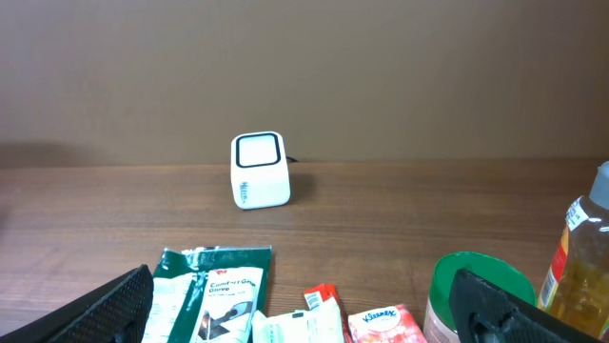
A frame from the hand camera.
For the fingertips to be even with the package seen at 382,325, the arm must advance 11 centimeters.
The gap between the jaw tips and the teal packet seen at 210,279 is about 29 centimeters.
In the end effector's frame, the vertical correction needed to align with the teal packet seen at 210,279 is 19 centimeters down.
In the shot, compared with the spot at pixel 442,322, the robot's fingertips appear higher.
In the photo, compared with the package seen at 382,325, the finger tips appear higher.
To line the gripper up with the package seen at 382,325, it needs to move 7 centimeters to the right.
